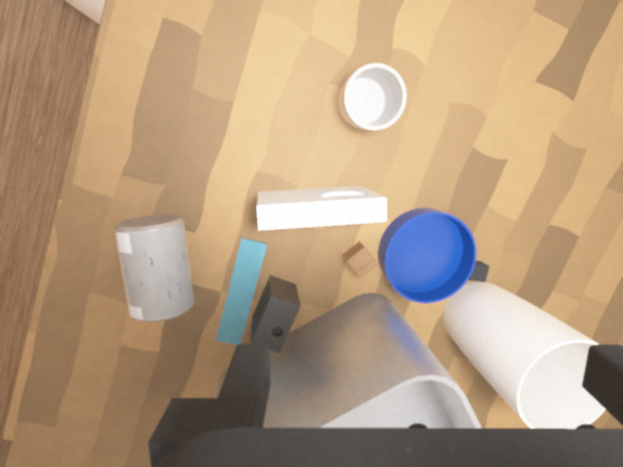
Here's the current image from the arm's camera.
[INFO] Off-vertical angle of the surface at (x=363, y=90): 90 deg
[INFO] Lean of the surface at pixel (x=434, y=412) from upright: 90 deg
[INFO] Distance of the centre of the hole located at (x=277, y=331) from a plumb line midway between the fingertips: 15 cm
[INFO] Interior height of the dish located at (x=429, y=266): 3 cm
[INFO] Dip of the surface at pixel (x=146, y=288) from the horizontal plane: 5 deg
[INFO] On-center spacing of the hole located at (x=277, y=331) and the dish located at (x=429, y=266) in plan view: 21 cm
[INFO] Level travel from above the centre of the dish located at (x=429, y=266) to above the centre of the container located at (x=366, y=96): 21 cm
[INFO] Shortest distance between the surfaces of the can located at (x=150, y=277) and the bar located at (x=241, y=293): 4 cm
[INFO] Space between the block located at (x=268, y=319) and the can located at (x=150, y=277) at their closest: 8 cm
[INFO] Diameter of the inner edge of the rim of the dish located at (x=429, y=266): 12 cm
